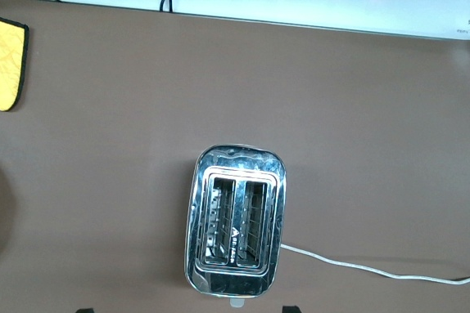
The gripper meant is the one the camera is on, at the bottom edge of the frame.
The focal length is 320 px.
fingertips to the toaster	353 mm
